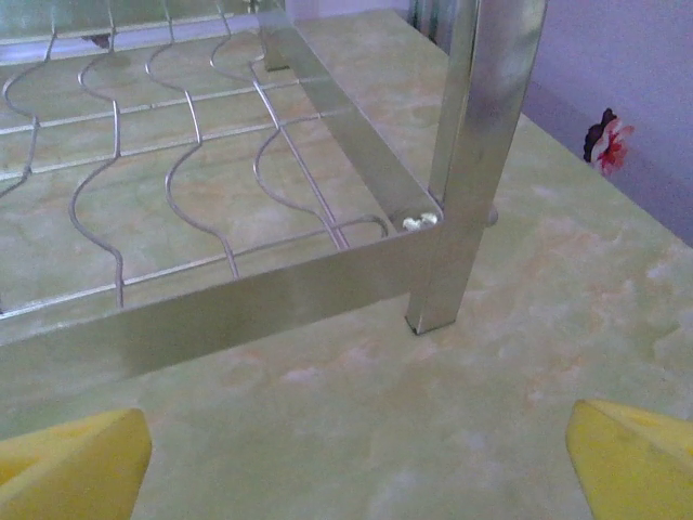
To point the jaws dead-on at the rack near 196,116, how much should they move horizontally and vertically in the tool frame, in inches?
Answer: The in-plane displacement from the gripper axis to the rack near 196,116 amounts to 4.3 in left and 1.6 in up.
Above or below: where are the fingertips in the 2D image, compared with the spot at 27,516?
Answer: The fingertips appear above the spot at 27,516 in the 2D image.
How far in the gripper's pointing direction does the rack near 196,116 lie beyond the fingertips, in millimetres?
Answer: Something like 239 mm.
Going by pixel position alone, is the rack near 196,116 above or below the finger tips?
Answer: The rack near 196,116 appears above the finger tips in the photo.
